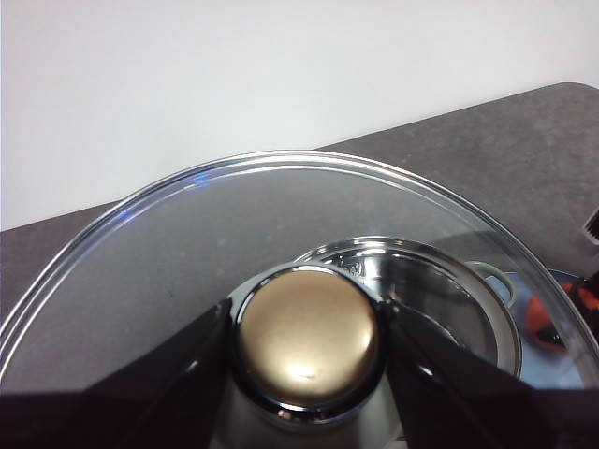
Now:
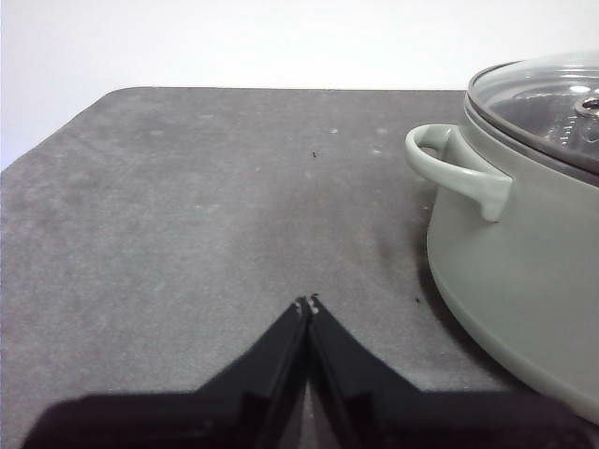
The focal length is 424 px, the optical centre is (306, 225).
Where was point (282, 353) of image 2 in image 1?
on the gripper
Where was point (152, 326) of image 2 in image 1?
out of view
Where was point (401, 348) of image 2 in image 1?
out of view
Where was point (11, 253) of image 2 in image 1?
out of view
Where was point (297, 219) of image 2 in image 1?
hidden
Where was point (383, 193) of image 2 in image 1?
hidden
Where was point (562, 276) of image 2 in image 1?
out of view
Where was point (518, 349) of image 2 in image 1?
out of view
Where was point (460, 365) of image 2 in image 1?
out of view
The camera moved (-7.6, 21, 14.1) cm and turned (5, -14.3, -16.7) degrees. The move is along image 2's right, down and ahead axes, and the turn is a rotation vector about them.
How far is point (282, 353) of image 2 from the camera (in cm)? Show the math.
Same point in image 1: it moves with the camera, so can't triangulate
Estimated depth ≈ 9.3 cm
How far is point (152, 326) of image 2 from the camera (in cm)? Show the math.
Same point in image 1: out of view, so can't triangulate
Estimated depth ≈ 27.9 cm
